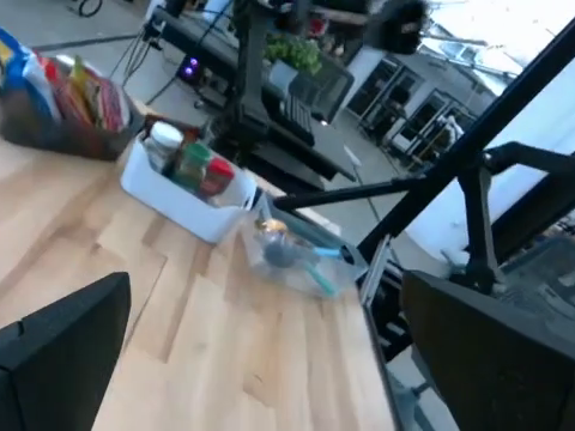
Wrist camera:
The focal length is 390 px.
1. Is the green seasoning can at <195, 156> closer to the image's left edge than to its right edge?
Yes.
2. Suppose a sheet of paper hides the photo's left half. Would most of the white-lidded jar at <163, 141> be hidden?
Yes.
